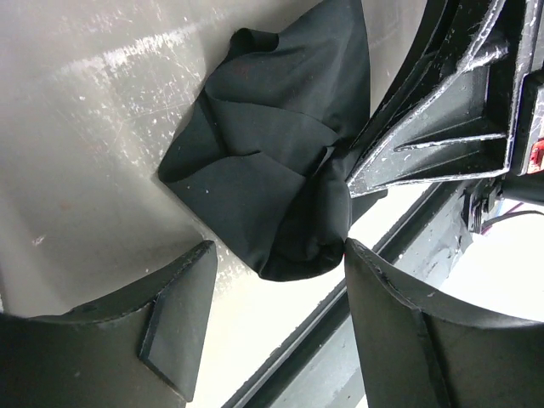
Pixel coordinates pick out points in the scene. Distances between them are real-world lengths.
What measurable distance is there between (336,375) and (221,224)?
19.2cm

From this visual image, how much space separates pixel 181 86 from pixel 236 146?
0.107ft

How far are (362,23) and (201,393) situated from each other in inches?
8.30

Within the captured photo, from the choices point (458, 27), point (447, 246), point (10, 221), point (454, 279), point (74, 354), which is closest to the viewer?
point (74, 354)

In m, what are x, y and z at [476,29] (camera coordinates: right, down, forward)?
(0.075, -0.066, 0.123)

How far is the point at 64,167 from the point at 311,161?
10.9cm

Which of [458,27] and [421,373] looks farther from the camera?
[458,27]

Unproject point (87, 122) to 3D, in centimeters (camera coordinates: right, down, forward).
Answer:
(-6.0, -2.6, 10.5)

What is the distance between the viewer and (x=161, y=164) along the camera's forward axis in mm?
125

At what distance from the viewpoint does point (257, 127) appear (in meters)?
0.146

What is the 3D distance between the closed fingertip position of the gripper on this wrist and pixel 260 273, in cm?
3.0

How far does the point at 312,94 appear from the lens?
158mm

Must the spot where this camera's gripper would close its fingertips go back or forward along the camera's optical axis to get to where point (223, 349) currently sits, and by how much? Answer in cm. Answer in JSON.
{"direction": "forward", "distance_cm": 2.9}

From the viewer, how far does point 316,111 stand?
165 mm

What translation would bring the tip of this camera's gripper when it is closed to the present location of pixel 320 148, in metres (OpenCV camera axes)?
(0.022, -0.048, 0.023)

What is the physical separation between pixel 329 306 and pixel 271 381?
0.229 ft

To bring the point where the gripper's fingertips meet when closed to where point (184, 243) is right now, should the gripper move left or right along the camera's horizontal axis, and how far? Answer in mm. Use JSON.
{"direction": "left", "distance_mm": 41}

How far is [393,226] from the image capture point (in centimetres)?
28.2

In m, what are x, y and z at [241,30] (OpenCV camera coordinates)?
(-0.014, -0.070, 0.132)

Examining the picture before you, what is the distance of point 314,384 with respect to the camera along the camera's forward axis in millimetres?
253

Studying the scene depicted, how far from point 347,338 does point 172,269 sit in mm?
207

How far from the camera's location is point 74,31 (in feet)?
0.315

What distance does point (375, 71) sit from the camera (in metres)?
0.200

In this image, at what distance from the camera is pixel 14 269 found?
102mm

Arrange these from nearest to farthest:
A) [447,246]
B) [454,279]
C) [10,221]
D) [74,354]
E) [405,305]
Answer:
[74,354], [405,305], [10,221], [447,246], [454,279]

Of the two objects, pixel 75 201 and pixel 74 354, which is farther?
pixel 75 201

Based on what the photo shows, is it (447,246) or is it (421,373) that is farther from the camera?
(447,246)
